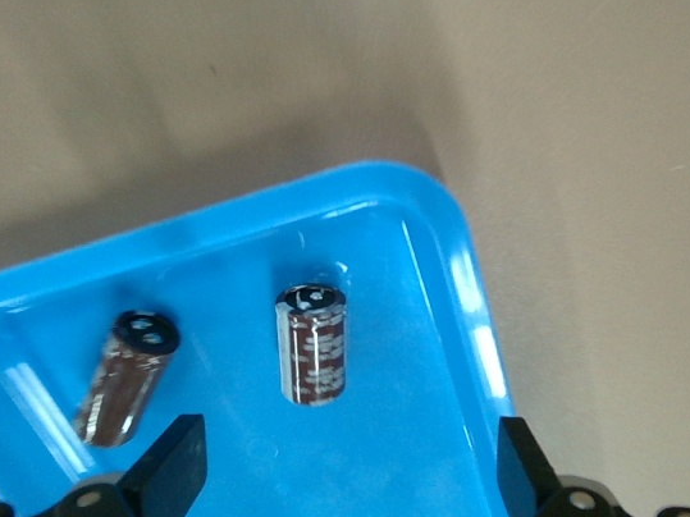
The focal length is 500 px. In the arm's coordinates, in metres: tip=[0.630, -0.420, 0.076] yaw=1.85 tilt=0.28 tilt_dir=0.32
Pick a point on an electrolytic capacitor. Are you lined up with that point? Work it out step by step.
Electrolytic capacitor: pixel (312, 343)
Going straight down, the gripper lands at: (358, 329)
Offset right in the image ≈ -0.019 m
Offset up in the image ≈ 0.006 m (measured in the arm's xy plane; from this camera angle, the point appears below the landing spot)
Image right, in the arm's axes = (cos(yaw), sin(yaw)) = (cos(1.85), sin(1.85)) = (-0.276, 0.961)
Image up, in the arm's axes = (-sin(yaw), cos(yaw)) = (-0.961, -0.276)
Move = offset right × image right + offset up × image up = -0.019 × (-0.276, 0.961) + 0.006 × (-0.961, -0.276) = (-0.001, -0.020) m
New position = tip + move = (0.630, -0.420) + (-0.001, -0.020) = (0.629, -0.440) m
Distance to move = √((-0.001)² + (-0.020)²) = 0.02002 m
Lined up (within 0.02 m)? 0.02002 ≥ 0.02, so no
